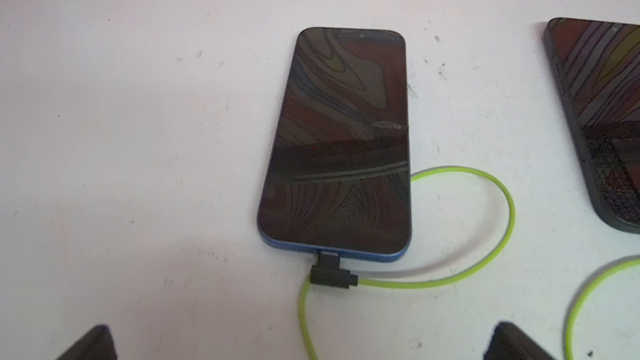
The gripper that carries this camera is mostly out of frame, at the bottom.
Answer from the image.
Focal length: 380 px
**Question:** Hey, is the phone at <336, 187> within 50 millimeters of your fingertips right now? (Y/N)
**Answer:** N

